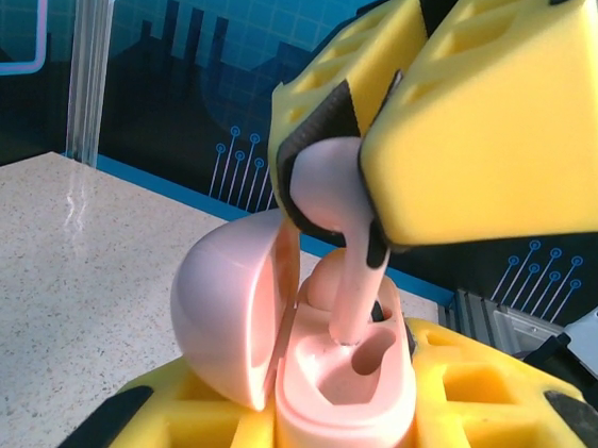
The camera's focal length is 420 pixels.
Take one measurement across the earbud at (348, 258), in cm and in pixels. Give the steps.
Real span ~ 3.0 cm
Opposite edges: (319, 142), (365, 325)
Apparent span = sqrt((365 - 319)**2 + (325 - 142)**2) = 189 px
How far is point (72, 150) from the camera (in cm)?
74.3
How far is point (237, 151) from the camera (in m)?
0.724
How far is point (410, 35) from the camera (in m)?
0.093
